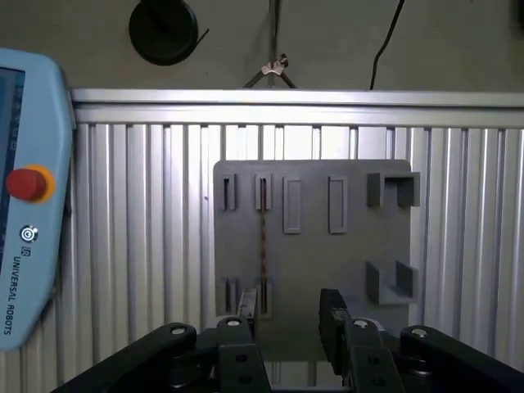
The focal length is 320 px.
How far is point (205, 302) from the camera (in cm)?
34.9
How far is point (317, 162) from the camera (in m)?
0.334
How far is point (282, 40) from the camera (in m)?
1.113
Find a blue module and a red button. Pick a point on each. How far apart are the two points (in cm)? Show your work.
Blue module: at (37, 120), depth ≈ 30.7 cm
Red button: at (26, 184), depth ≈ 29.2 cm
Difference in the image plane ≈ 6.2 cm
Depth difference = 30.7 - 29.2 = 1.5 cm
Distance = sqrt(difference in the image plane^2 + depth difference^2) = sqrt(6.2^2 + 1.5^2) = 6.4 cm
